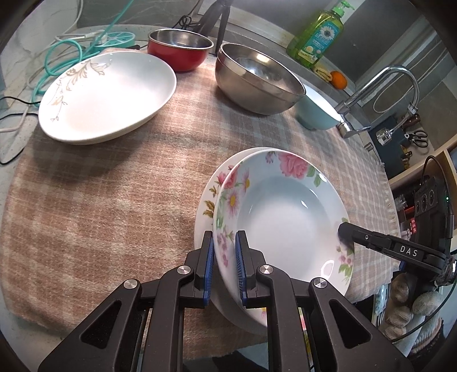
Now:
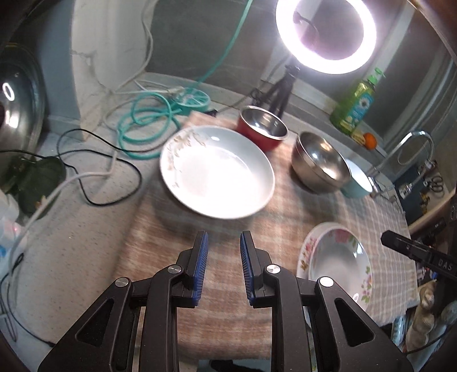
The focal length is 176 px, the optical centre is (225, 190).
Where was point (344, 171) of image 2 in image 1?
[295, 86]
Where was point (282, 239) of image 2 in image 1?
[186, 170]
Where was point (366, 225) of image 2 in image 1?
[336, 166]
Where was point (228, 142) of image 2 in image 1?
[130, 65]
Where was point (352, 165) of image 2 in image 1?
[311, 91]
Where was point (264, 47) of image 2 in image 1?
out of view
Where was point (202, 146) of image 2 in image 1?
[100, 74]
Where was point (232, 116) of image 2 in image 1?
hidden
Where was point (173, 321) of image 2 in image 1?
on the gripper
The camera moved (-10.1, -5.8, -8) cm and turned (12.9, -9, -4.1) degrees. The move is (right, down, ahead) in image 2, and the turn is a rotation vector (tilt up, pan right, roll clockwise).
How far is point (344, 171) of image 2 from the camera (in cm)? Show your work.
Match in image 1: (295, 86)
Lens distortion: too large to triangulate
Depth by eye ≈ 32.3 cm
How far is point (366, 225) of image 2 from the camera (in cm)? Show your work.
Match in image 1: (336, 166)
Lens distortion: too large to triangulate
Depth by eye ≈ 34.4 cm
